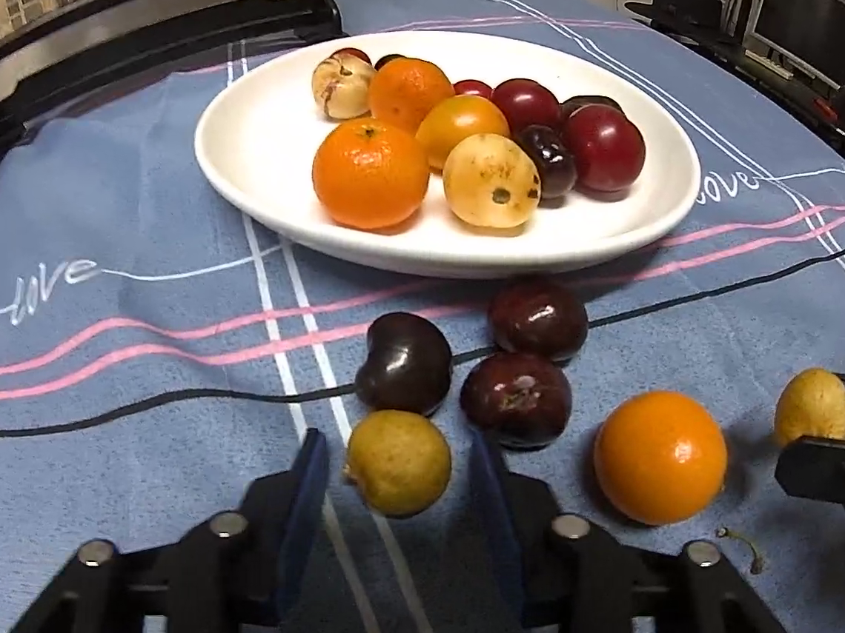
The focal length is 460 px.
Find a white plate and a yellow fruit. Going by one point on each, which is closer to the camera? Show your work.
White plate: at (259, 132), depth: about 22.4 cm
Yellow fruit: at (399, 460), depth: about 10.8 cm
Depths: 10.8 < 22.4
Closer to the camera: yellow fruit
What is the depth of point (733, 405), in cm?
13.3
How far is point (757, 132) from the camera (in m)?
0.263
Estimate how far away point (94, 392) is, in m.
0.136
